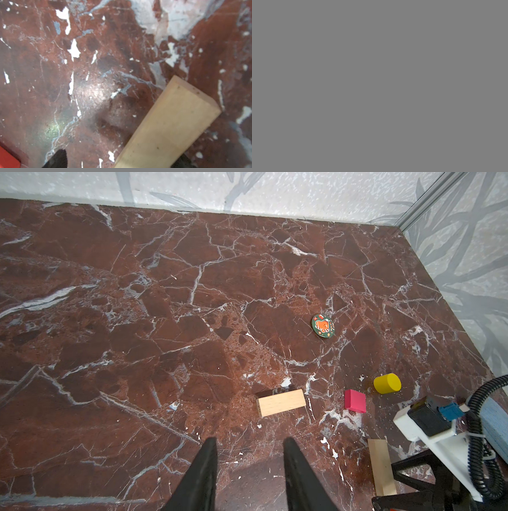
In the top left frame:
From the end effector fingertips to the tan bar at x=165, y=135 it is 3.7 centimeters.
